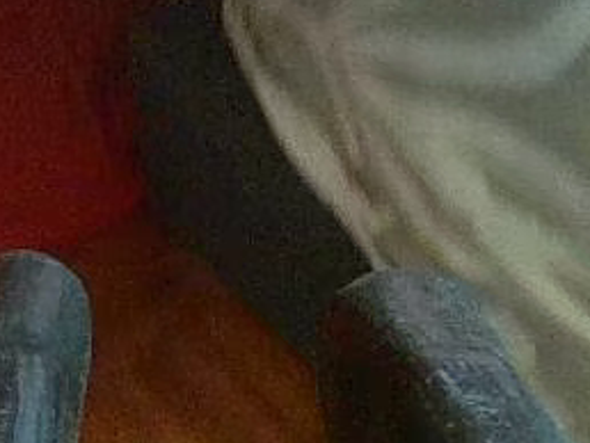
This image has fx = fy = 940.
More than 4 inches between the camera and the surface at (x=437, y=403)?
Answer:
No
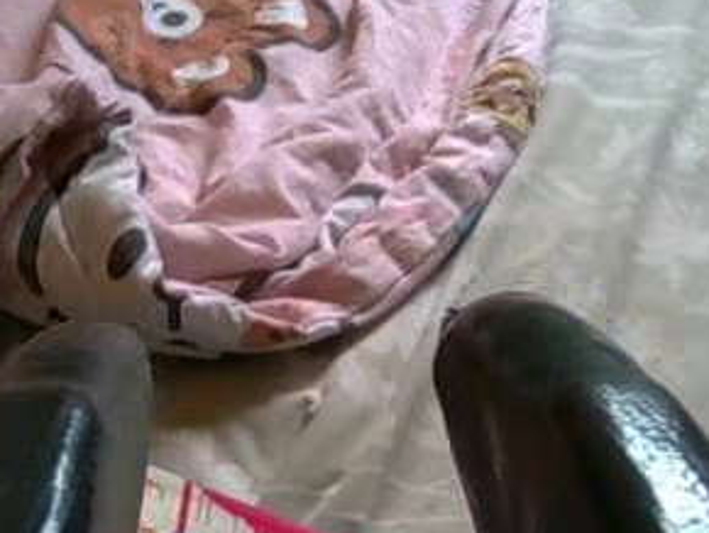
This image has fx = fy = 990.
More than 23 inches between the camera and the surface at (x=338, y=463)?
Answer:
No
